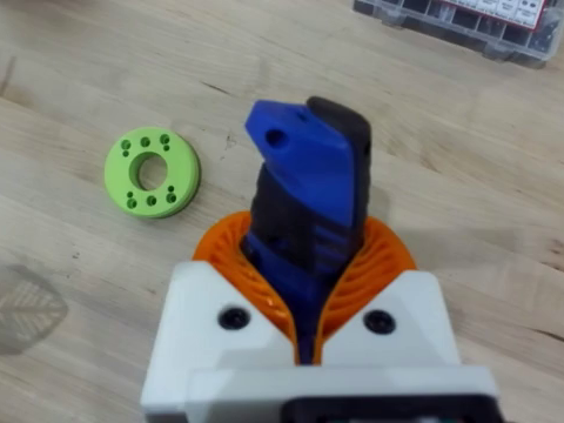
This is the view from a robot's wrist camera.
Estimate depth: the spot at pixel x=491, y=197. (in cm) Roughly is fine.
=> 41 centimeters
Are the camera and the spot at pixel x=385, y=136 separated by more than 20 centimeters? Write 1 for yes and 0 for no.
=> 1
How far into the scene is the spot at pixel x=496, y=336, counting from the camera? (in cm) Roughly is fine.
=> 40 centimeters
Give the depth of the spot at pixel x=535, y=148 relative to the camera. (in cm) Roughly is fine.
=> 42 centimeters
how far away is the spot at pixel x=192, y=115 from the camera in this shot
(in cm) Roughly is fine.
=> 44 centimeters
